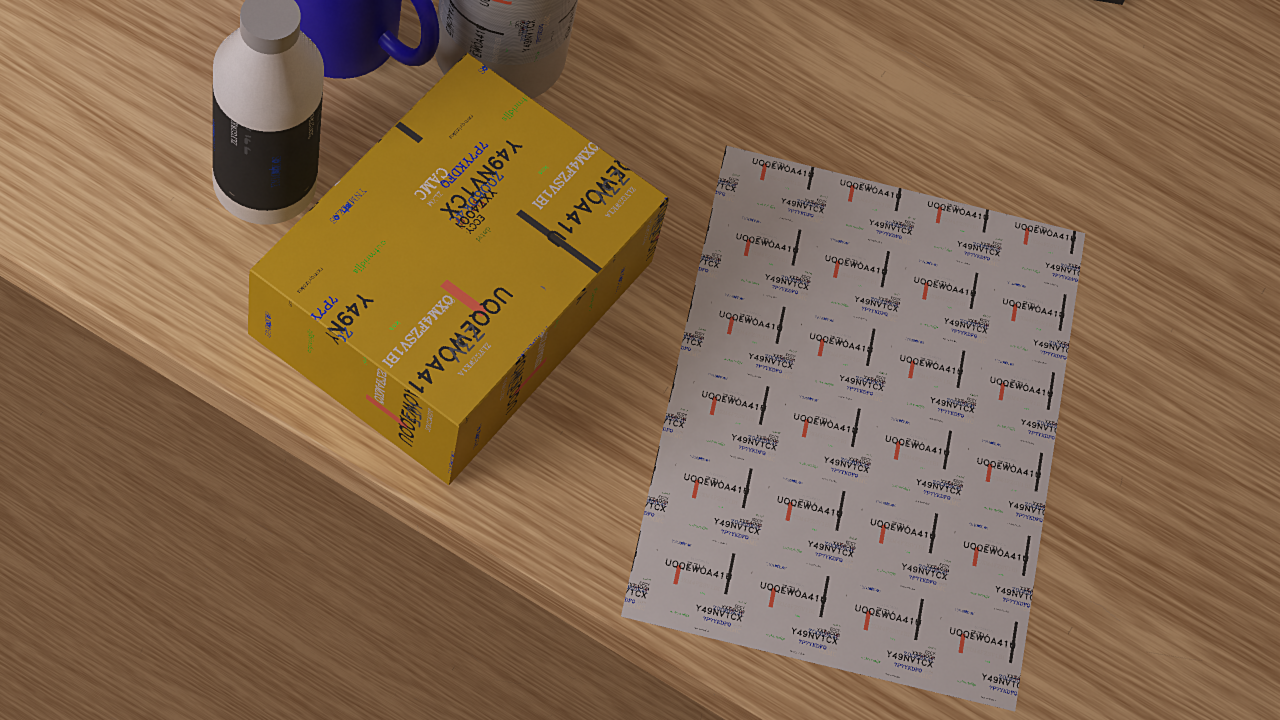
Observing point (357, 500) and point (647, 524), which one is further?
point (357, 500)

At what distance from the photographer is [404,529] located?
243.7 centimetres

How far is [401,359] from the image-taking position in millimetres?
1452

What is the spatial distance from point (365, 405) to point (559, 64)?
244mm

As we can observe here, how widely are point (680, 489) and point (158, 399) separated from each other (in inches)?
41.01

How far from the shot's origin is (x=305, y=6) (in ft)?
5.108

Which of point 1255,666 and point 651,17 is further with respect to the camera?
point 651,17

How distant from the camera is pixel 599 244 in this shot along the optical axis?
149.9 cm

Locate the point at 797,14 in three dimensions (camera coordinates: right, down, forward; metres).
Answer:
(0.092, -0.201, 1.671)

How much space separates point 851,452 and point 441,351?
0.777 ft

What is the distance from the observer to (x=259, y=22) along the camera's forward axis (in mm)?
1429

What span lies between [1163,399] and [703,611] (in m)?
0.294

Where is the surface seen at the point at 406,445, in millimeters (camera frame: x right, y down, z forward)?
(-122, 45, 1497)

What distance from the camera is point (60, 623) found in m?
2.357

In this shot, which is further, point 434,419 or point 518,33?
point 518,33

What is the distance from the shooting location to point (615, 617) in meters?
1.478

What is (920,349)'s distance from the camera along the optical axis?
1.576m
